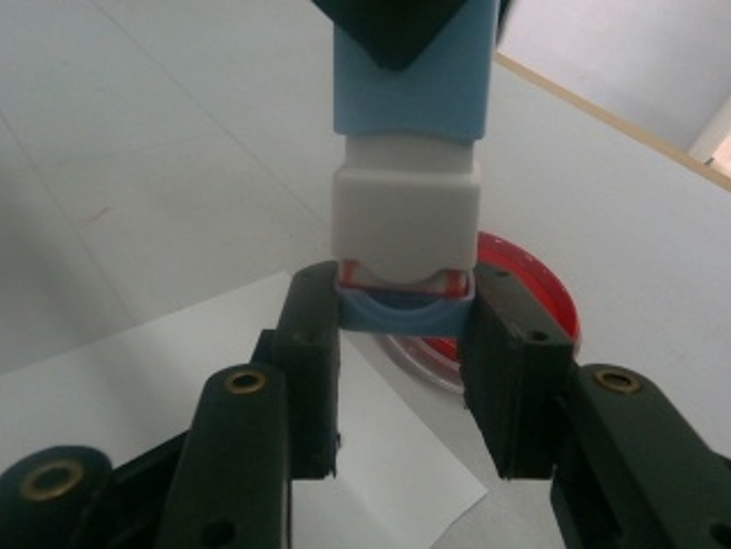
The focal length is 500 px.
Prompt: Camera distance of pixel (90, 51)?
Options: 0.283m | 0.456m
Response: 0.283m

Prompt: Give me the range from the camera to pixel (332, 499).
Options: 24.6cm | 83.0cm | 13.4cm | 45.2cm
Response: 13.4cm

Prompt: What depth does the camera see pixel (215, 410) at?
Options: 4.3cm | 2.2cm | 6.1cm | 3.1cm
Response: 6.1cm

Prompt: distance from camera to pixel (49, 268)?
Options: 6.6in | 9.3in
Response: 6.6in

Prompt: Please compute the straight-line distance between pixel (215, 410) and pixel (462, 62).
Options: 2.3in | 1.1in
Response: 2.3in

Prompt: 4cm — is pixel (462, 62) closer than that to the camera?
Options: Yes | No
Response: No

